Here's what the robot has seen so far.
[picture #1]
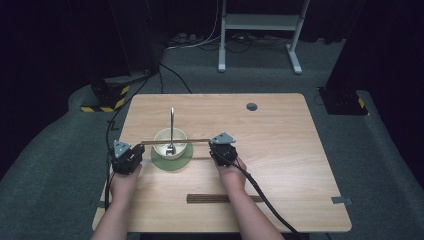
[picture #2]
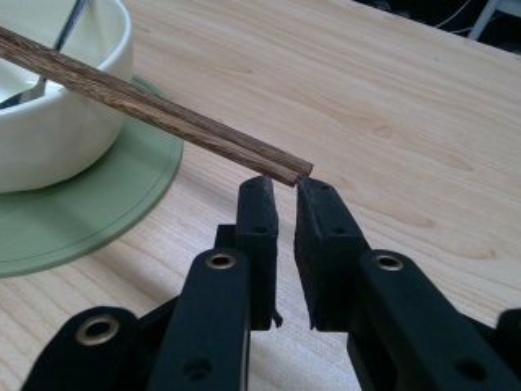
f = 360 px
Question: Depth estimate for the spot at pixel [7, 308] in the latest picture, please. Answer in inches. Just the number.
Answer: 5.6

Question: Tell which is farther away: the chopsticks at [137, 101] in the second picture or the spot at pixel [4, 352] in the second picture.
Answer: spot at pixel [4, 352] in the second picture

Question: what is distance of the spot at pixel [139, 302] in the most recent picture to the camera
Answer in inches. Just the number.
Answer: 5.9

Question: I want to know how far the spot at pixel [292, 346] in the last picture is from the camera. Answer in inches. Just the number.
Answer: 5.7

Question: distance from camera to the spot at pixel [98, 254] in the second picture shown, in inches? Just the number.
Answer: 6.3

